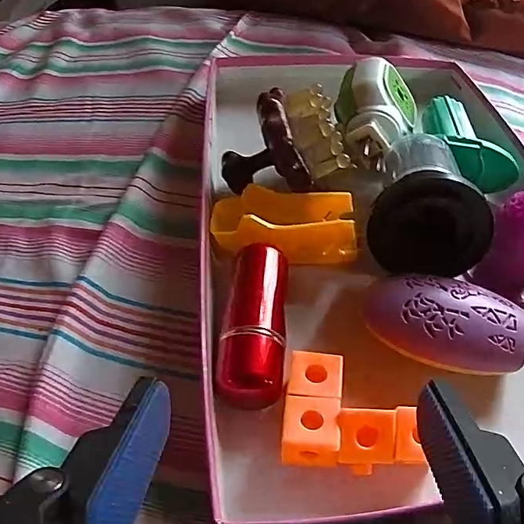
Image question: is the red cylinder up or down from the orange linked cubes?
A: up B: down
A
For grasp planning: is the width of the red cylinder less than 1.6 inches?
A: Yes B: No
A
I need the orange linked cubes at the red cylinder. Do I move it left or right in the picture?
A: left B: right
A
